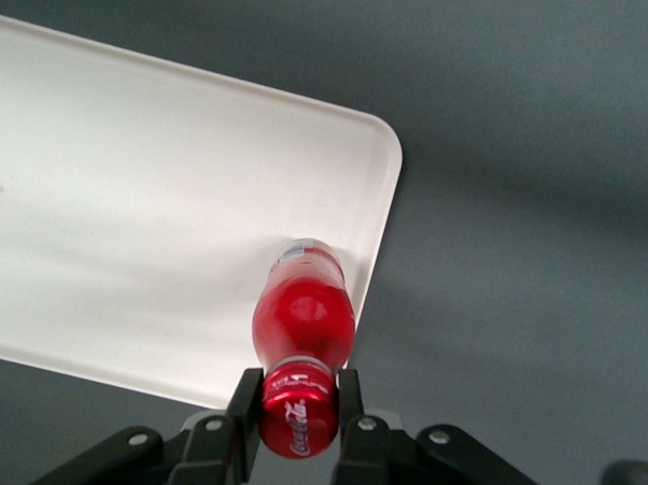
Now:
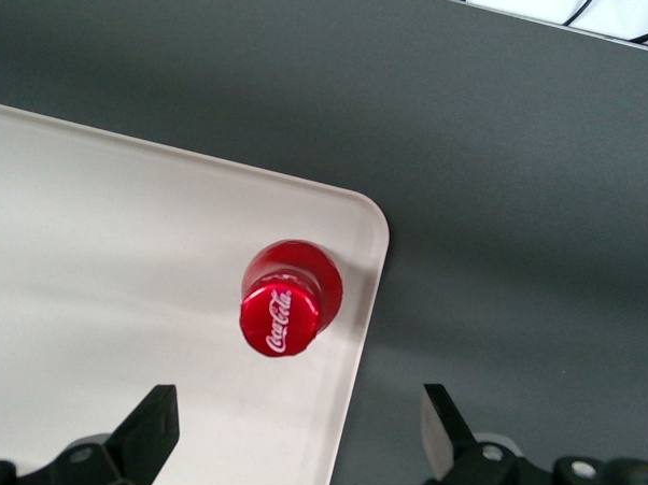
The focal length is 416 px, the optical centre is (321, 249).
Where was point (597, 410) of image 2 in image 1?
[591, 327]
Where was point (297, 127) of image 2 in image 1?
[316, 50]
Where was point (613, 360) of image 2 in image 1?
[609, 282]
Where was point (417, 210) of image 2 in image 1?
[430, 134]
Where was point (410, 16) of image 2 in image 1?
out of view
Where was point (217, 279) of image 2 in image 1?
[239, 198]
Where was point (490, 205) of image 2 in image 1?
[500, 131]
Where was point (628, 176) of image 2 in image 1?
[637, 104]
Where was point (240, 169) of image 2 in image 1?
[260, 91]
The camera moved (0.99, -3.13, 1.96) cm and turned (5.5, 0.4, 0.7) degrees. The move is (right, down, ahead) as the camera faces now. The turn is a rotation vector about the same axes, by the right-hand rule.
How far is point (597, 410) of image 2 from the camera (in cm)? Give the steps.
Same point in image 1: (591, 327)
Lens distortion: small
Without the rotation = (591, 327) rotated by (-5.5, -0.4, -0.7) degrees = (594, 365)
Parallax in y = 365 - 410 = -45 px
Pixels from centre = 365 - 249 = 116 px
Depth = (focal length * move down - pixels from centre * move ahead) / parallax = (416 * (-3.13) - 116 * 1.96) / (-45) = (-1302.08 - 227.36) / (-45) = -1529.44 / (-45) = 34.0 cm
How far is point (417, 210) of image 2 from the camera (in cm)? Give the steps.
Same point in image 1: (430, 134)
Lens distortion: small
Without the rotation = (430, 134) rotated by (-5.5, -0.4, -0.7) degrees = (423, 175)
Parallax in y = 175 - 210 = -35 px
Pixels from centre = 175 - 249 = -74 px
Depth = (focal length * move down - pixels from centre * move ahead) / parallax = (416 * (-3.13) - (-74) * 1.96) / (-35) = (-1302.08 - (-145.04)) / (-35) = -1157.04 / (-35) = 33.1 cm
